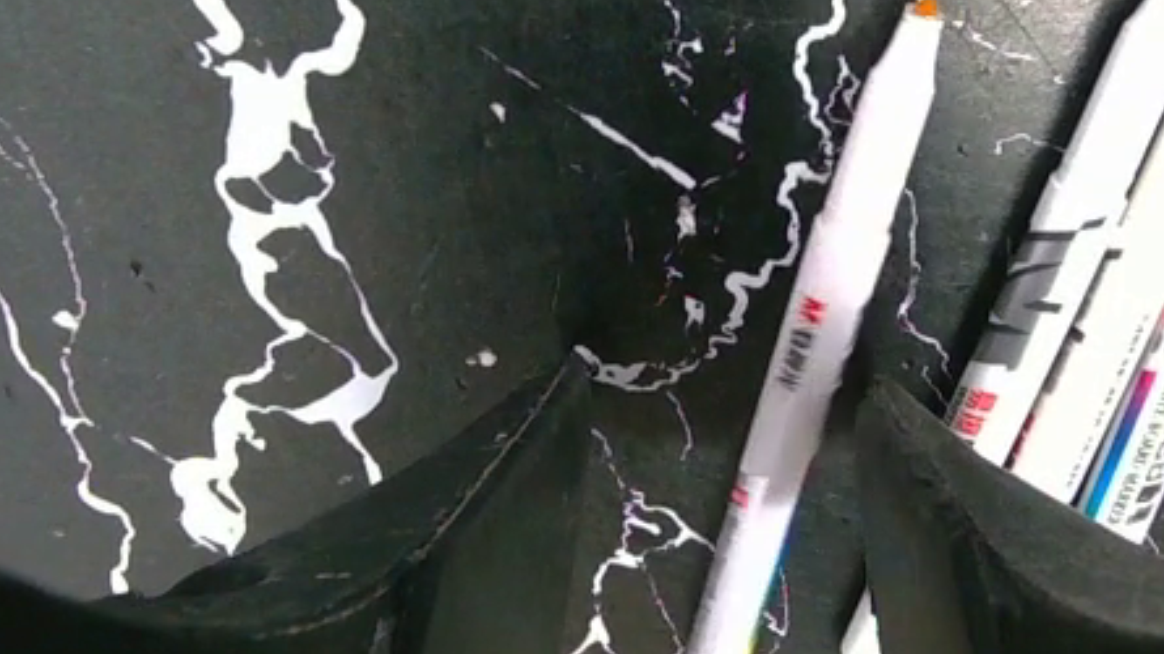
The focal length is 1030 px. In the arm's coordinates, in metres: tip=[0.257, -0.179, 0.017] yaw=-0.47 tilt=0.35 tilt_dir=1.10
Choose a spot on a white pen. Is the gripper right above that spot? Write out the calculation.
White pen: at (848, 239)
Where the gripper would land: (717, 377)
Offset right in the image ≈ 0.017 m
Offset up in the image ≈ 0.026 m
Image right, in the arm's axes = (cos(yaw), sin(yaw)) = (cos(-0.47), sin(-0.47)) = (0.892, -0.453)
Image up, in the arm's axes = (-sin(yaw), cos(yaw)) = (0.453, 0.892)
Move = offset right × image right + offset up × image up = 0.017 × (0.892, -0.453) + 0.026 × (0.453, 0.892) = (0.027, 0.015) m
Target = tip + move = (0.257, -0.179) + (0.027, 0.015) = (0.284, -0.164) m
Distance to move = √(0.027² + 0.015²) = 0.031 m
Lined up (within 0.02 m)? 0.031 ≥ 0.02, so no
